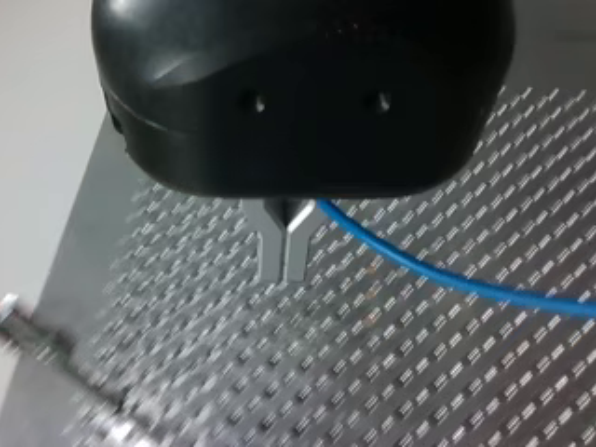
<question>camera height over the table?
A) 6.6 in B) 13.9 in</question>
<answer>B) 13.9 in</answer>
